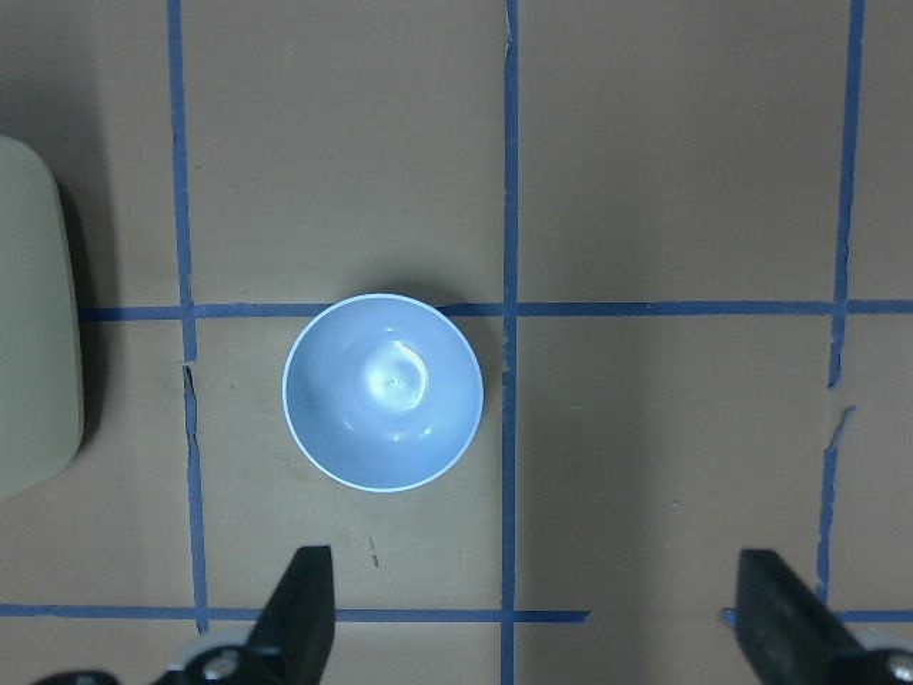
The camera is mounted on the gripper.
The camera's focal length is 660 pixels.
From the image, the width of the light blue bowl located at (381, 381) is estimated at 13.8 cm.
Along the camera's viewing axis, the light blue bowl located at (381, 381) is 50.1 cm out.
